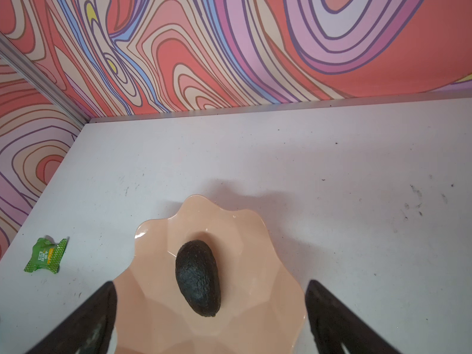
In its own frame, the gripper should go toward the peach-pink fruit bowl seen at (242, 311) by 5 centimeters right and 19 centimeters down.
